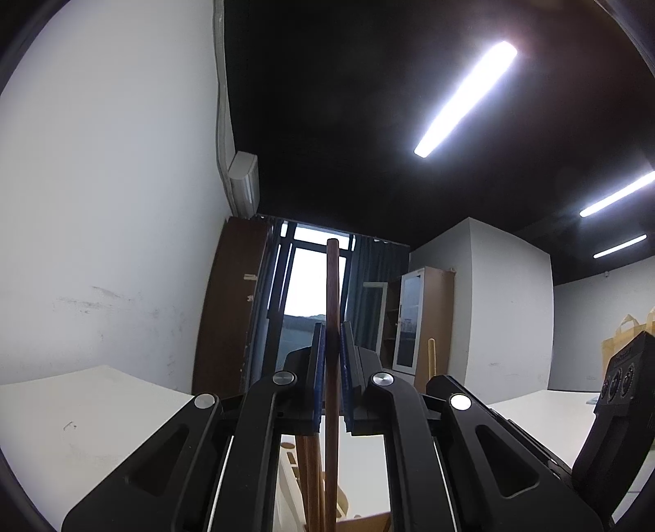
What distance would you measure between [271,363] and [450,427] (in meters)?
3.292

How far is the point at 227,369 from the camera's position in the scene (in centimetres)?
195.2

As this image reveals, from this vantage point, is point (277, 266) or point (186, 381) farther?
point (277, 266)

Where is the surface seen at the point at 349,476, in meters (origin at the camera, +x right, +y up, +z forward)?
(0.037, -0.416, 0.384)

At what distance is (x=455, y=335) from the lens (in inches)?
87.04

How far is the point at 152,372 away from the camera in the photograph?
3.594ft

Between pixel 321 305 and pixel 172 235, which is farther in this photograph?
pixel 321 305

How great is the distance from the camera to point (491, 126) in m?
1.366

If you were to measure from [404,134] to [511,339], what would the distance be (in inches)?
89.01

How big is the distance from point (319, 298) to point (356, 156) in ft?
6.337

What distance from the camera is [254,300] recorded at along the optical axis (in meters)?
2.199

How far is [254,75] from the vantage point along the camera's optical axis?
1.273m

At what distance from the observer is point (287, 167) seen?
7.731ft

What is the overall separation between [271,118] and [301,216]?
165.2cm

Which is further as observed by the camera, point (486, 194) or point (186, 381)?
point (486, 194)

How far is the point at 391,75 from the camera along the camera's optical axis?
1.217 meters

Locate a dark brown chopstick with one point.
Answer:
(333, 286)

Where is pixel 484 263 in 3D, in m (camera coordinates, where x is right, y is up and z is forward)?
(1.552, 0.076, 2.219)
